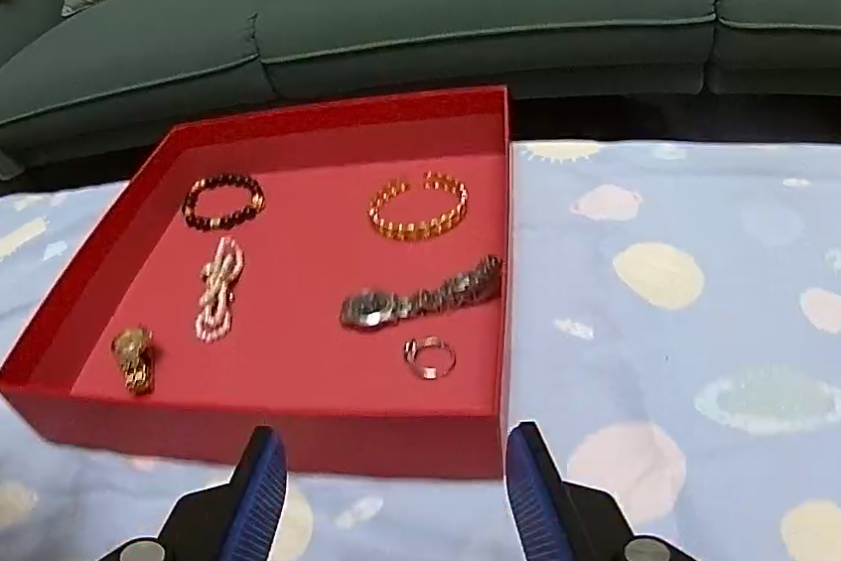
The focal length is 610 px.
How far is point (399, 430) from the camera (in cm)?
20.4
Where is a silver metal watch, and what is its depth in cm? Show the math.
Position in the image: (372, 308)
Edge pixels: (340, 320), (501, 274)
Span in pixels = sqrt((501 - 340)**2 + (320 - 274)**2) = 167 px
True span ~ 8.1 cm
Depth = focal length * true span / span in pixels = 610 * 8.1 / 167 = 29.6 cm
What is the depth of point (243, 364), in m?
0.297
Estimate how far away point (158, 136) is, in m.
1.060
